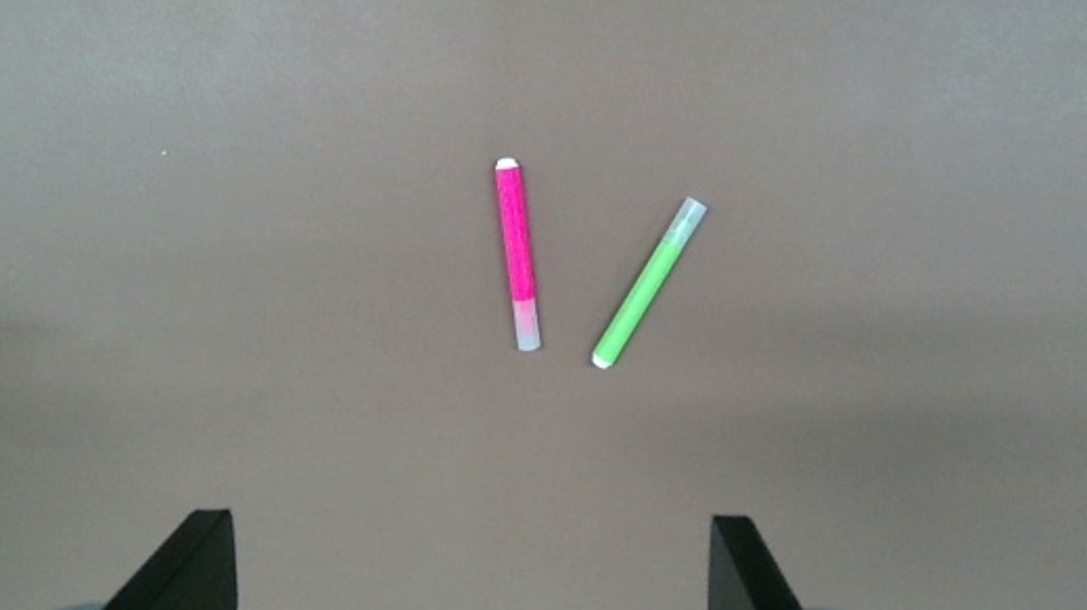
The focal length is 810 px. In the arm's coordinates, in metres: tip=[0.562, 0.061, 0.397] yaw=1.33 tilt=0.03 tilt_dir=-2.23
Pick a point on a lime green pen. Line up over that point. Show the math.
Lime green pen: pixel (651, 285)
Going straight down, the gripper lands at: (530, 270)
Offset right in the picture: about 0.082 m
Offset up in the picture: about -0.011 m
Picture right, in the arm's axes = (cos(yaw), sin(yaw)) = (cos(1.33), sin(1.33)) = (0.238, 0.971)
Picture up, in the arm's axes = (-sin(yaw), cos(yaw)) = (-0.971, 0.238)
Move = offset right * picture right + offset up * picture up = 0.082 * (0.238, 0.971) + (-0.011) * (-0.971, 0.238) = (0.030, 0.077) m
Target = tip + move = (0.562, 0.061) + (0.030, 0.077) = (0.592, 0.138) m
Length of the move = sqrt(0.030^2 + 0.077^2) = 0.083 m
Lined up already (within 0.02 m)? 0.083 >= 0.02, so no
